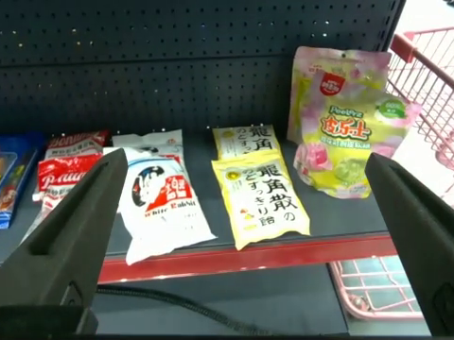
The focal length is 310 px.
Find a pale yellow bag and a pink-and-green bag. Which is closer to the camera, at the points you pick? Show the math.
Pale yellow bag: at (260, 189), depth ≈ 52.1 cm
Pink-and-green bag: at (345, 108), depth ≈ 47.1 cm
Depths: 47.1 < 52.1
Closer to the camera: pink-and-green bag
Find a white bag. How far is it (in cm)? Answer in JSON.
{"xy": [155, 204], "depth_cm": 47.7}
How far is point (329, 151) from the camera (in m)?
0.501
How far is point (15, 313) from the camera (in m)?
0.063
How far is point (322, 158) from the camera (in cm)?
51.5
